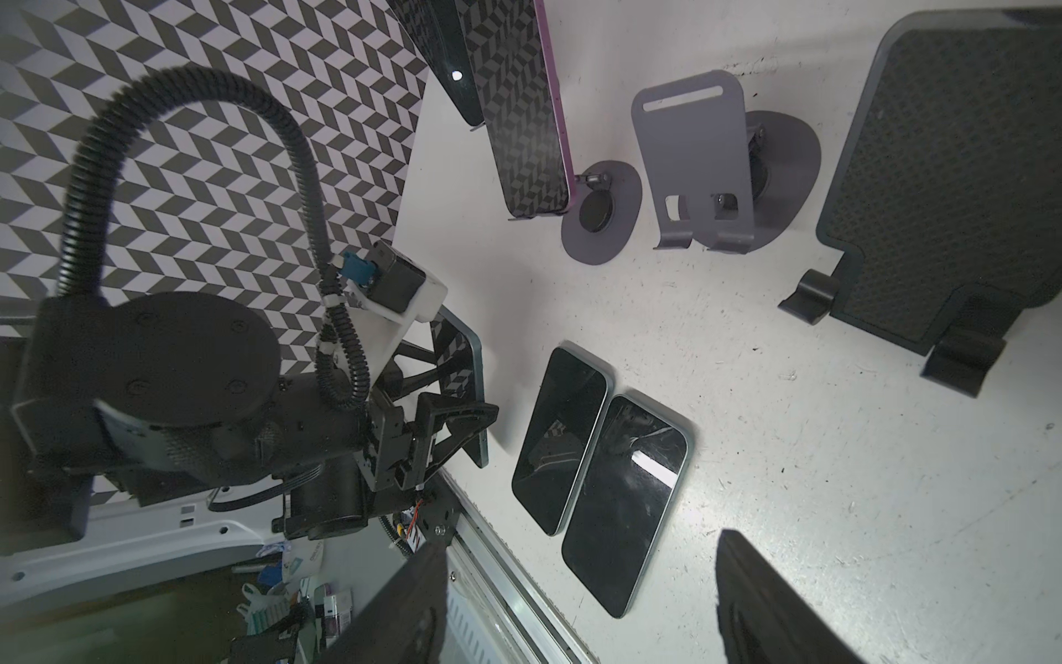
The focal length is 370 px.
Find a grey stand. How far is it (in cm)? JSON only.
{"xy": [732, 164], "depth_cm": 18.1}
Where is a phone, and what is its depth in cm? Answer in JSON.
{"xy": [577, 385], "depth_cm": 31.1}
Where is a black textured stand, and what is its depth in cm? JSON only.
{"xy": [942, 211], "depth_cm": 11.8}
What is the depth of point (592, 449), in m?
0.300
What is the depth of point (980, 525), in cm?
16.1
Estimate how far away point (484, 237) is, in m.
0.428
